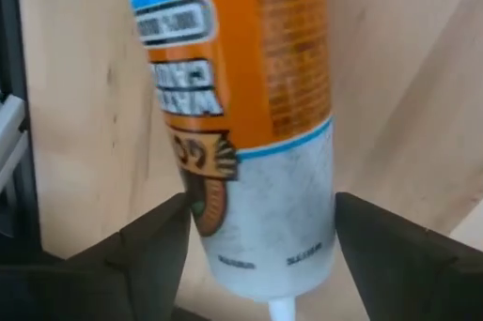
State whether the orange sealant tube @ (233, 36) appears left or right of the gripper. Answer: Left.
